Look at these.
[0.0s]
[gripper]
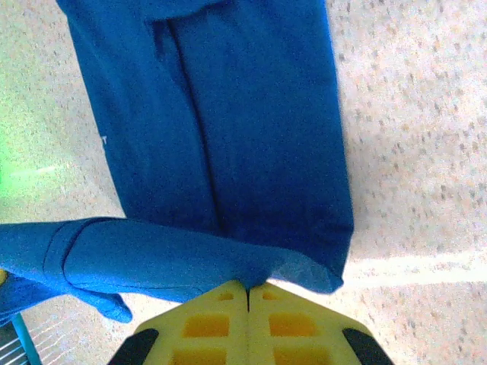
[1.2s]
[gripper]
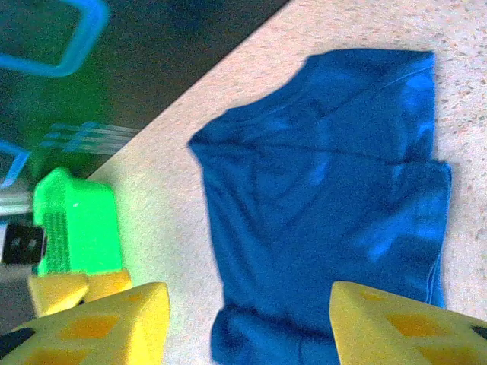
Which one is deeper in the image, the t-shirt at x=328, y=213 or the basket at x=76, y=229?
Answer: the basket
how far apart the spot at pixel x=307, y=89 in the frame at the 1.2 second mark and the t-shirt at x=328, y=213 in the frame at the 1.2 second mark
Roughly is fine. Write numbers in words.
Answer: twelve centimetres
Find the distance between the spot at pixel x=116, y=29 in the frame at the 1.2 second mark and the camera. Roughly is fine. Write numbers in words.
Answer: twenty-nine centimetres
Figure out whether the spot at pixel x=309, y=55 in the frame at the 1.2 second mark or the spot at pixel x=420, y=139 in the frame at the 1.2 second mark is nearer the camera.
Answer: the spot at pixel x=420, y=139 in the frame at the 1.2 second mark
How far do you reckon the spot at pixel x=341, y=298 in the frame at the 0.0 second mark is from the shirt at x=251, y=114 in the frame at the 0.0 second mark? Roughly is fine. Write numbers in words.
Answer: sixteen centimetres
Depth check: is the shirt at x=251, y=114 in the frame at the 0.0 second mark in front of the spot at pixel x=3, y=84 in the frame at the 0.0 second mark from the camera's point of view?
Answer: yes
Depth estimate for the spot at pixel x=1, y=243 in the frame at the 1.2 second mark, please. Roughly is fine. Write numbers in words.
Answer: twenty-seven centimetres
